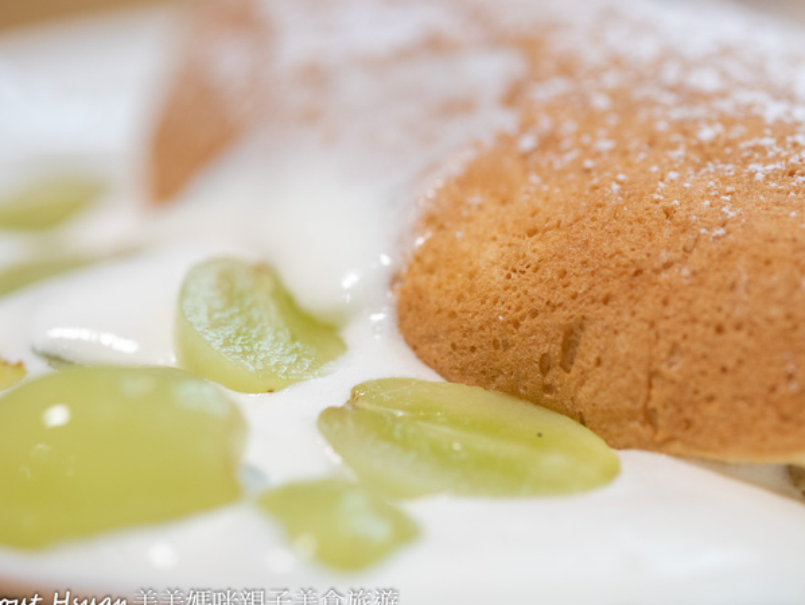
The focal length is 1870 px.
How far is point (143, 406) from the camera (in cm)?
14.8
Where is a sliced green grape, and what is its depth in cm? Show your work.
Position in the image: (463, 441)
Edge pixels: (319, 425), (619, 464)
Size in the image = sqrt((619 - 319)^2 + (464 - 425)^2) = 303 px
True size: about 2.5 cm
Distance = focal length * true size / size in the image = 1870 * 2.5 / 303 = 15.4 cm
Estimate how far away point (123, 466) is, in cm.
14.5
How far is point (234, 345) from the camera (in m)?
0.17
